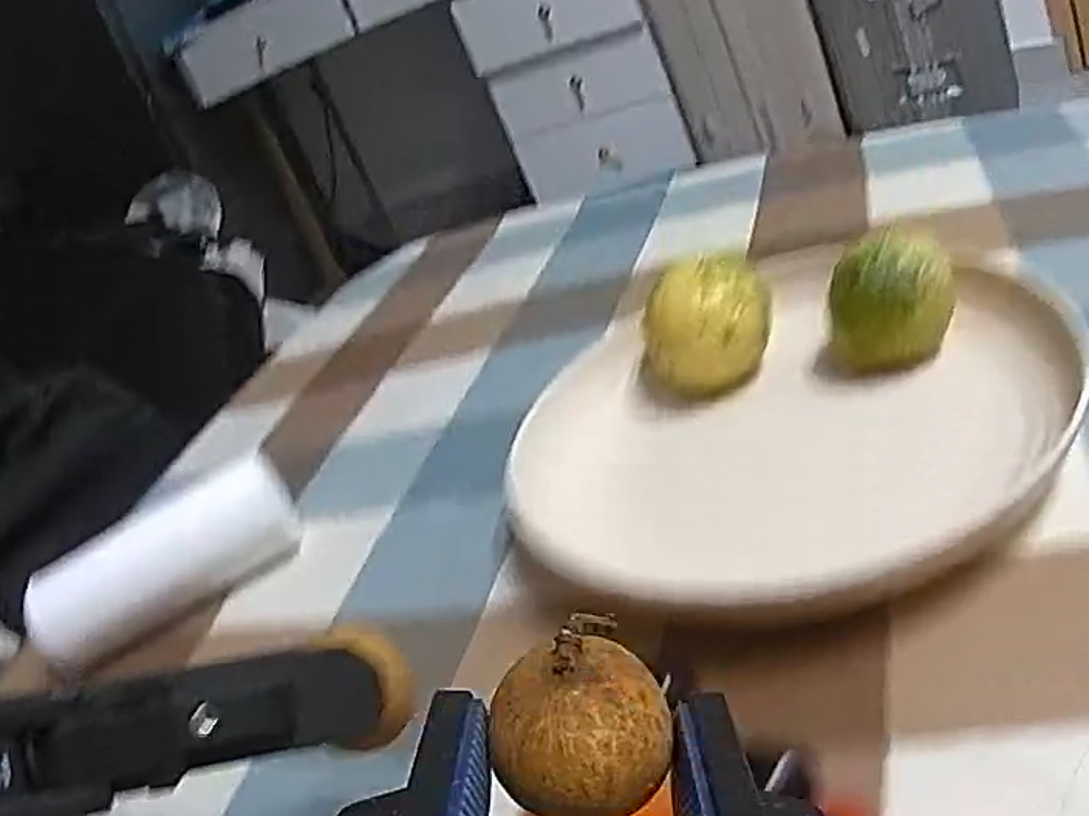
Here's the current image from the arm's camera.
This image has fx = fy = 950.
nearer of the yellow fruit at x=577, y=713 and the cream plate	yellow fruit
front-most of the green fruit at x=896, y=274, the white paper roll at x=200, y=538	green fruit
